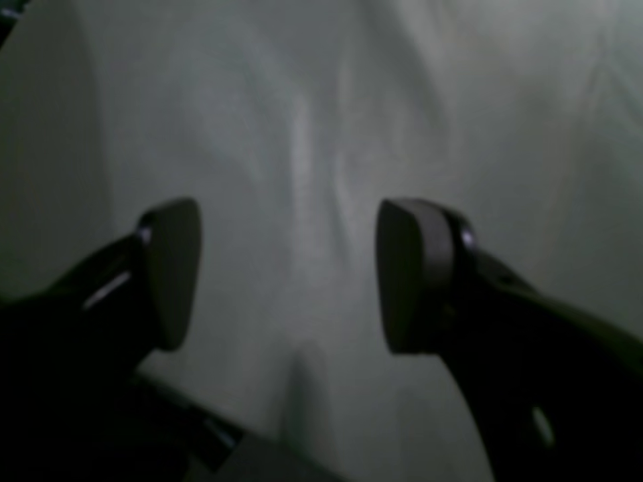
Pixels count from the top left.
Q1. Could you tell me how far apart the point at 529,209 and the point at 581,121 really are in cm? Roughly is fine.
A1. around 6 centimeters

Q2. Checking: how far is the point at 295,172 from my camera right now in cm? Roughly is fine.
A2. around 20 centimeters

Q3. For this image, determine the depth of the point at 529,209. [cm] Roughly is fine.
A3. around 19 centimeters

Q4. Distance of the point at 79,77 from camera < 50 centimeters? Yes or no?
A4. yes

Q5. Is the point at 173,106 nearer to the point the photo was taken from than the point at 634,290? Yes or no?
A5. no

